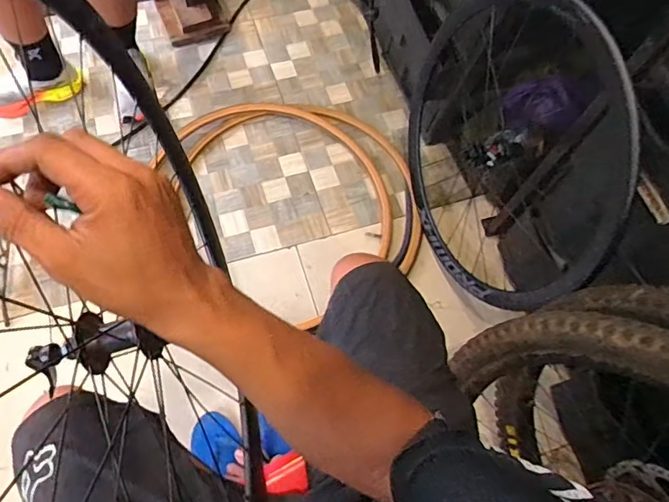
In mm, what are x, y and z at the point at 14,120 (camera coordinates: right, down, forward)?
(-872, -354, 1271)

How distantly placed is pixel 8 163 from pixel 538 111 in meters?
1.088

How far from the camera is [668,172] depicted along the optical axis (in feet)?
2.385

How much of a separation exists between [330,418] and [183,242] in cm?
16.3

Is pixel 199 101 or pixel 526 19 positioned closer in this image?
pixel 526 19

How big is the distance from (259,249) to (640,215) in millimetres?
785

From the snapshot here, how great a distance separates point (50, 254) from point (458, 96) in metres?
1.120

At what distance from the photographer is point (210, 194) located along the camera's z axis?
50.79 inches

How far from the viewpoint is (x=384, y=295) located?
2.213 feet

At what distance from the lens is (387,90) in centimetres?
148.6

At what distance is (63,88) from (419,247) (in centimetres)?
104.7

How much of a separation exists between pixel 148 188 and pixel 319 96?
1.259 meters

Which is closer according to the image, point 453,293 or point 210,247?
point 210,247

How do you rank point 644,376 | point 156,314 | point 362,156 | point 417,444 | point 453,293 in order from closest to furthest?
1. point 156,314
2. point 417,444
3. point 644,376
4. point 453,293
5. point 362,156

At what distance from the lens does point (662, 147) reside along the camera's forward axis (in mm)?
733

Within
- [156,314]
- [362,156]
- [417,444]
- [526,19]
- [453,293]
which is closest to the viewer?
[156,314]

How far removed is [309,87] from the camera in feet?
4.784

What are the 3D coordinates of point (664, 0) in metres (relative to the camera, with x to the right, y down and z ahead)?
(0.483, -0.372, 0.757)

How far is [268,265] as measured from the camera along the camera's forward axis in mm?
1225

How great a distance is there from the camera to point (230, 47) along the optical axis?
149.8cm

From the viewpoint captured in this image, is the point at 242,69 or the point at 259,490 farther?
the point at 242,69

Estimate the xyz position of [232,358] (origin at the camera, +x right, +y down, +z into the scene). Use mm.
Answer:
(-68, 70, 331)

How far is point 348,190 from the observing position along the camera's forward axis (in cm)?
132.7
